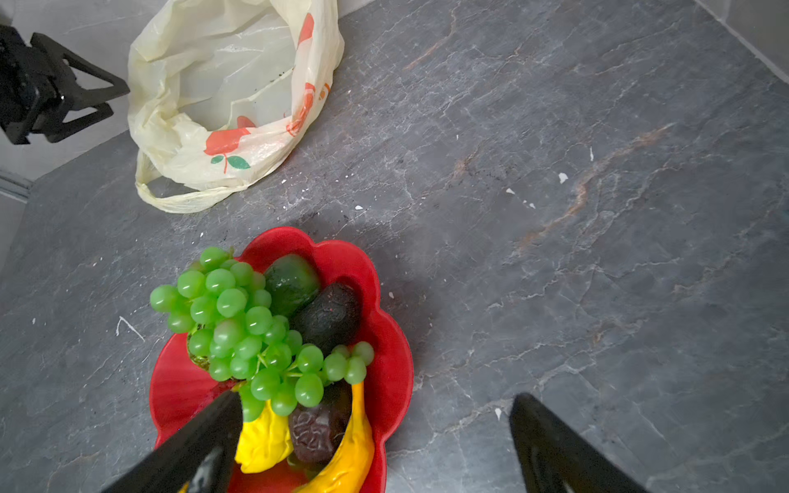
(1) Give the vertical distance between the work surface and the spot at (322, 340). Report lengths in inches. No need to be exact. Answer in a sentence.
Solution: Measured up from the work surface, the spot at (322, 340) is at 2 inches.
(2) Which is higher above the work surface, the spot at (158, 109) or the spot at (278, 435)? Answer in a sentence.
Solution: Of the spot at (158, 109) and the spot at (278, 435), the spot at (158, 109) is higher.
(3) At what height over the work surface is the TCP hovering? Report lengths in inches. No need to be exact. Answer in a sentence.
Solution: The fingertips are 7 inches off the work surface.
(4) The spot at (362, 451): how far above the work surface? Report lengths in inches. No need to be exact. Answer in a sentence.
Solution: Measured up from the work surface, the spot at (362, 451) is at 2 inches.
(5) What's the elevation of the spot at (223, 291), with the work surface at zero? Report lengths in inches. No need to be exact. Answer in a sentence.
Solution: Relative to the work surface, the height of the spot at (223, 291) is 5 inches.
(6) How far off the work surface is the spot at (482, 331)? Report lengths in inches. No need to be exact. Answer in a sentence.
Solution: Measured up from the work surface, the spot at (482, 331) is at 0 inches.
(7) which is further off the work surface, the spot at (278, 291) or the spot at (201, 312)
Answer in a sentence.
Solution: Of the spot at (278, 291) and the spot at (201, 312), the spot at (201, 312) is higher.
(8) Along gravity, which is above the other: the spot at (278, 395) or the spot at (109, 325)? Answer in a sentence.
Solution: The one that's higher is the spot at (278, 395).
